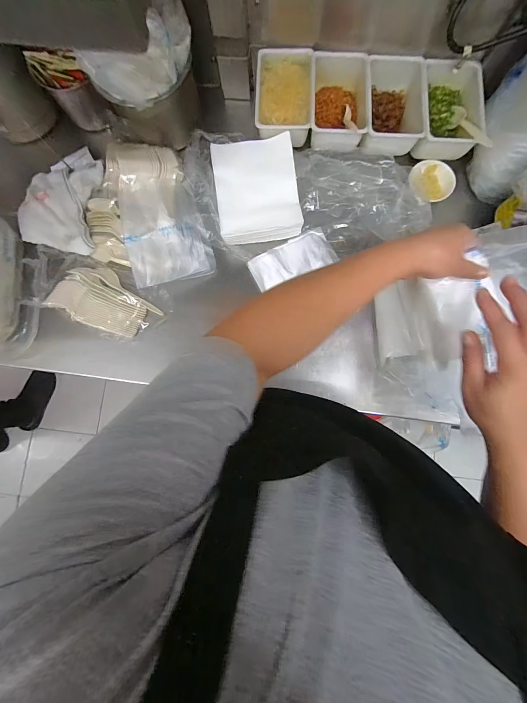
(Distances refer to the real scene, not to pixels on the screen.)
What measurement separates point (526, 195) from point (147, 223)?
0.542 meters

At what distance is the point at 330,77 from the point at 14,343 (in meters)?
0.690

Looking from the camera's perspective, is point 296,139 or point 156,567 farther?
point 296,139

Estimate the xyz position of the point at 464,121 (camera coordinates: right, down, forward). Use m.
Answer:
(0.315, -0.360, 0.451)

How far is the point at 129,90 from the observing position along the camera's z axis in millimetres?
386

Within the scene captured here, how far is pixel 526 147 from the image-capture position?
0.392m

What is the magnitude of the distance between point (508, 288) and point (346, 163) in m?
0.337

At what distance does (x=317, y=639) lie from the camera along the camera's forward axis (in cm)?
12.6

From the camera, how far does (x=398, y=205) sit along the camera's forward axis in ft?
1.560

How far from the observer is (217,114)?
1.789 ft

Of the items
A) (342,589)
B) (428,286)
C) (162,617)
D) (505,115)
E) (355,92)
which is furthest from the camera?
(355,92)

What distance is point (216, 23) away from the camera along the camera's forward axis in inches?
16.28

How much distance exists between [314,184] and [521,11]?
1.053 ft

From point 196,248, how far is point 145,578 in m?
0.442

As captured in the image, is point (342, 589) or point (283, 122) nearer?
point (342, 589)

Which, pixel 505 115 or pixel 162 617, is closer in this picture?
pixel 162 617

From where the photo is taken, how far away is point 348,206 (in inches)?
19.30

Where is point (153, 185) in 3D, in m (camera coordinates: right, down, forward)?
(-0.175, -0.262, 0.456)

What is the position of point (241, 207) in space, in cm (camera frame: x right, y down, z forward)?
(-3.6, -23.0, 45.8)

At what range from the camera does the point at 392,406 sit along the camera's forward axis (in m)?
0.454

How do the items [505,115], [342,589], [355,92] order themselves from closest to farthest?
[342,589], [505,115], [355,92]

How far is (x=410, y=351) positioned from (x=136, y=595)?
448 mm

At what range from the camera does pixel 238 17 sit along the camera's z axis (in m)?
0.401
